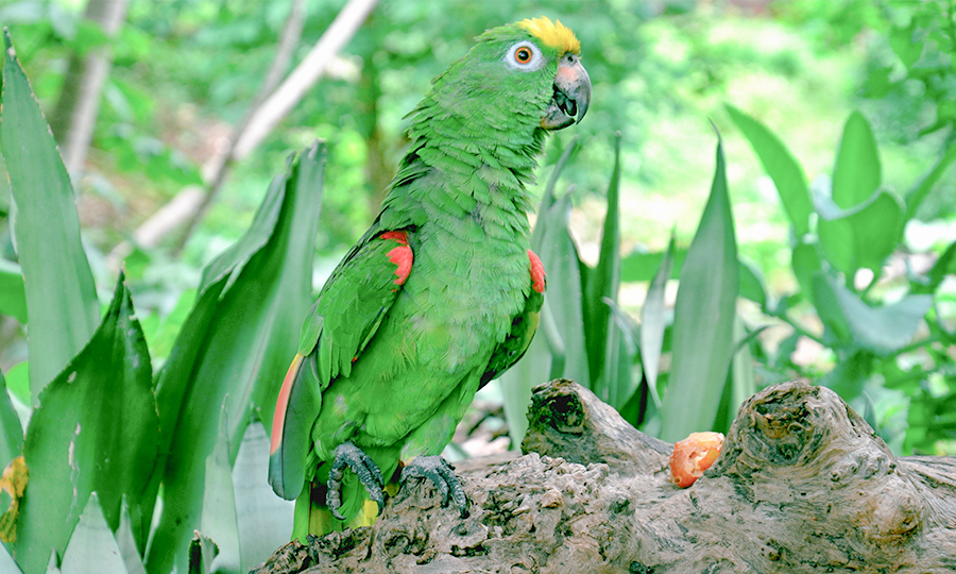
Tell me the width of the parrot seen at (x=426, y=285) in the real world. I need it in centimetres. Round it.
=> About 11 cm
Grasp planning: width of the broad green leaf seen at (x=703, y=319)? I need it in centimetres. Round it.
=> About 4 cm
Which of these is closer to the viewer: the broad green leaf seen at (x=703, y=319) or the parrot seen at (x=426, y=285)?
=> The parrot
